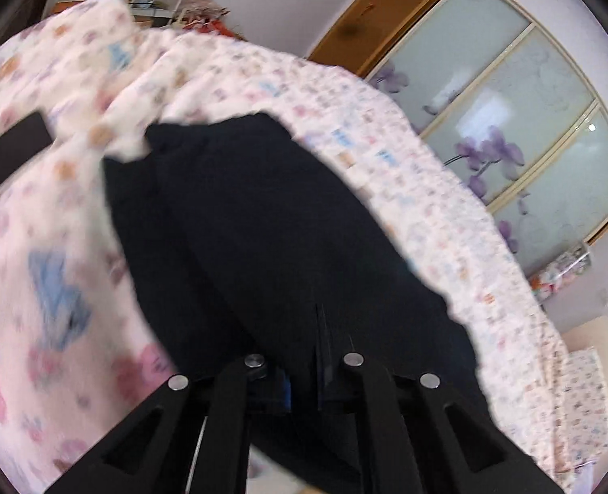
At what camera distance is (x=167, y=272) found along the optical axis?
114mm

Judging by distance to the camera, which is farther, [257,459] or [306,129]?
[306,129]

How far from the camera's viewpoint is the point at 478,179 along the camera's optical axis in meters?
1.583

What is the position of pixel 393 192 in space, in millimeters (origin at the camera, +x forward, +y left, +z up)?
(391, -149, 92)

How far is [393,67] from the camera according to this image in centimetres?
160.6

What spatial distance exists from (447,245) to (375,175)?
0.195 metres

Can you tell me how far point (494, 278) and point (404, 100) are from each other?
68.49 inches

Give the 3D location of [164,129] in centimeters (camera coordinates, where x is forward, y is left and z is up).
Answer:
(15.4, 10.8, 9.1)

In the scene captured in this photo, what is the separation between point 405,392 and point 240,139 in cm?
19.8

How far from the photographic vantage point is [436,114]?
1.587m

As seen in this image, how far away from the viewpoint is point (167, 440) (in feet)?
0.122

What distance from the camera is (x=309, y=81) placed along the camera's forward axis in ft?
1.503

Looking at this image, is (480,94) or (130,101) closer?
(130,101)

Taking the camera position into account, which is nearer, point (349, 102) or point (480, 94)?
point (349, 102)

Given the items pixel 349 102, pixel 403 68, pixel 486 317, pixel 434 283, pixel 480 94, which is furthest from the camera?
pixel 403 68

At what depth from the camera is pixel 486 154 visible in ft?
4.804

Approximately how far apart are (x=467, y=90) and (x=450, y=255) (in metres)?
1.863

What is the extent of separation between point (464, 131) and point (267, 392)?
215.2cm

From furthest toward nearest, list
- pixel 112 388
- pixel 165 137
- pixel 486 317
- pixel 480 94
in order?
pixel 480 94 > pixel 486 317 > pixel 165 137 > pixel 112 388

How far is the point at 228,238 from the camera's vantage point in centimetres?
13.6

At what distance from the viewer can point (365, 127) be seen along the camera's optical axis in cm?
51.8

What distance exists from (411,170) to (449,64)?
1.765 m

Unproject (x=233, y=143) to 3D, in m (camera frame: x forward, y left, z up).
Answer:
(0.177, 0.055, 0.081)
